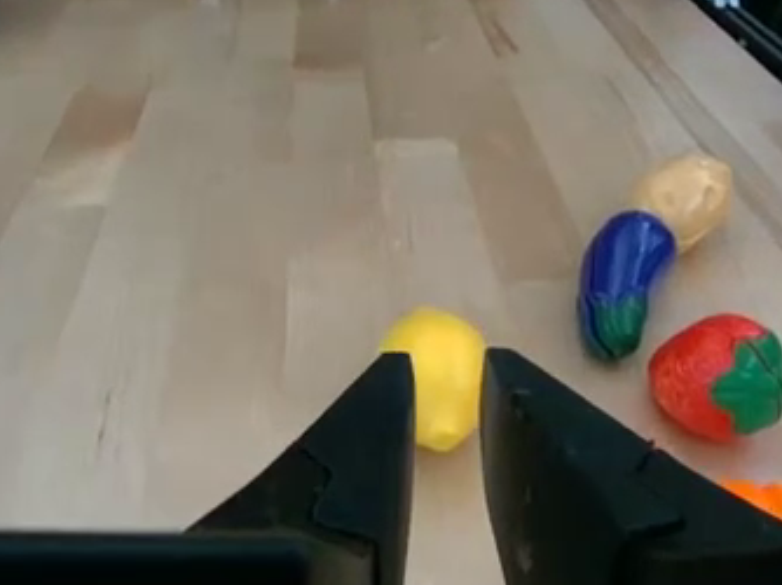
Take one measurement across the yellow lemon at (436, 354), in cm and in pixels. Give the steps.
Actual size ≈ 4.9 cm
Opposite edges: (419, 308), (468, 437)
Apparent size = √((468 - 419)² + (437 - 308)²) = 138 px
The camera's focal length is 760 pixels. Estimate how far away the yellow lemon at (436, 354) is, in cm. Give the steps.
Distance from the camera = focal length · actual size / apparent size = 760 · 4.9 / 138 = 27.0 cm
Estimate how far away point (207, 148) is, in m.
0.433
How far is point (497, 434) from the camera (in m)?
0.089
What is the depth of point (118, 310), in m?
0.325
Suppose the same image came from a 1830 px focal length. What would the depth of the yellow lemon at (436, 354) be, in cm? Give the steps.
Distance from the camera = focal length · actual size / apparent size = 1830 · 4.9 / 138 = 65.0 cm
